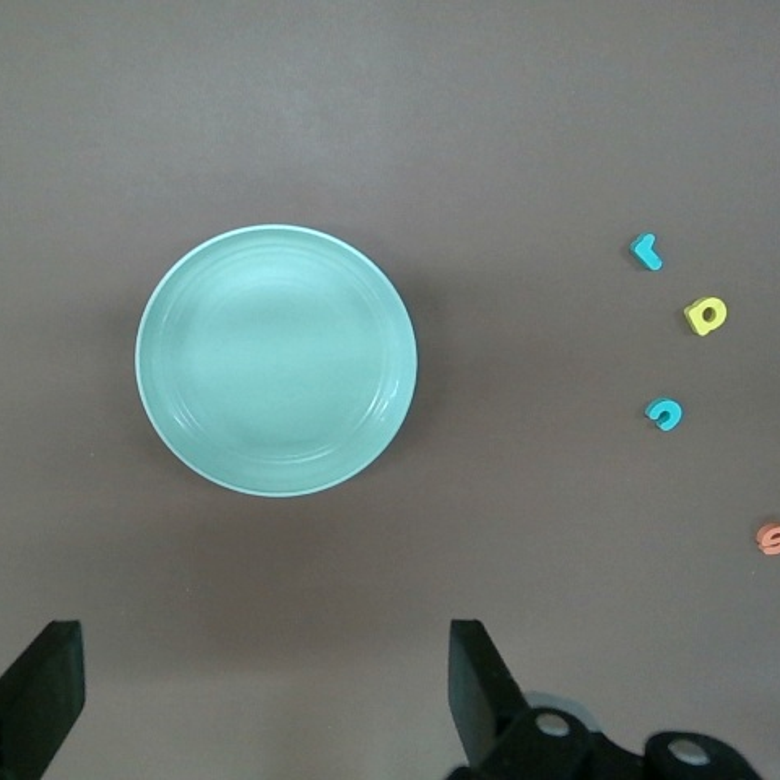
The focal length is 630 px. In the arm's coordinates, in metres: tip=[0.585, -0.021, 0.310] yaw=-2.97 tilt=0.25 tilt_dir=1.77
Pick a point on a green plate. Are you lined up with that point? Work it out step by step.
Green plate: at (278, 353)
Going straight down, the gripper lands at: (288, 342)
Error right in the picture ≈ -0.007 m
Error up in the picture ≈ -0.008 m
Picture right, in the arm's axes = (cos(yaw), sin(yaw)) = (cos(-2.97), sin(-2.97)) = (-0.985, -0.171)
Picture up, in the arm's axes = (-sin(yaw), cos(yaw)) = (0.171, -0.985)
Move = error right · picture right + error up · picture up = -0.007 · (-0.985, -0.171) + (-0.008) · (0.171, -0.985) = (0.006, 0.009) m
New position = tip + move = (0.585, -0.021) + (0.006, 0.009) = (0.591, -0.012) m
Distance to move = √(0.006² + 0.009²) = 0.011 m
Lined up (within 0.02 m)? 0.011 < 0.02, so yes
